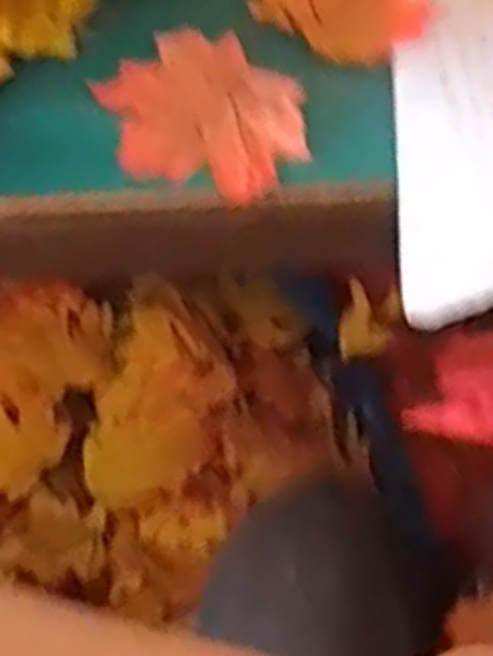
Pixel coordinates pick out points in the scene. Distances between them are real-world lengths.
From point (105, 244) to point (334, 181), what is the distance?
0.108 m

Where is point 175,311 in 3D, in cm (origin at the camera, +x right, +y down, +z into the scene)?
(-5.7, -1.5, 94.7)

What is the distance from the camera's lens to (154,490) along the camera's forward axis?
3.123 ft

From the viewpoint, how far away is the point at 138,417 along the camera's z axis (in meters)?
0.952

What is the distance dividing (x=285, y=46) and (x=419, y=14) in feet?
0.224

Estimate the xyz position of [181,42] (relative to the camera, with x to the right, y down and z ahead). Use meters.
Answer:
(-0.030, -0.133, 0.525)

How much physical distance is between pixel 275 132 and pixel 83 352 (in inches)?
19.14

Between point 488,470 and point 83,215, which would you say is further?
point 488,470

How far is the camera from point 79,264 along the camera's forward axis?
1.741 ft

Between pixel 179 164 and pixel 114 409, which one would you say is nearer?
pixel 179 164

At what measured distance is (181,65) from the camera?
520 millimetres

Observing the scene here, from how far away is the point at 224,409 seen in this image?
942 millimetres

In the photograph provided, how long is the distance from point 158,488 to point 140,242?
46.9 centimetres

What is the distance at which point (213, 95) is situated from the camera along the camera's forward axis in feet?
1.668

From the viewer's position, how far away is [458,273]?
464 millimetres

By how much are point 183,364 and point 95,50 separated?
1.426 feet

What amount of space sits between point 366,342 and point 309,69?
1.315 feet

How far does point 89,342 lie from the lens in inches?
37.45

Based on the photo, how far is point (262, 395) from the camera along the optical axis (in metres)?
0.994

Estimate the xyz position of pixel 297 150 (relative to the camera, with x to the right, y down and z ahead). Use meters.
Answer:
(0.022, -0.078, 0.497)
